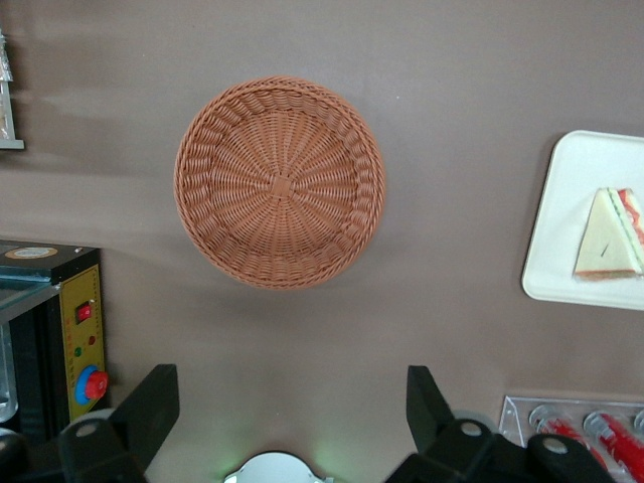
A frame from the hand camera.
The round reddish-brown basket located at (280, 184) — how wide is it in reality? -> The real width of the round reddish-brown basket located at (280, 184) is roughly 28.8 centimeters.
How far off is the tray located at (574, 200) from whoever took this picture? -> The tray located at (574, 200) sits 59.8 centimeters from the camera.
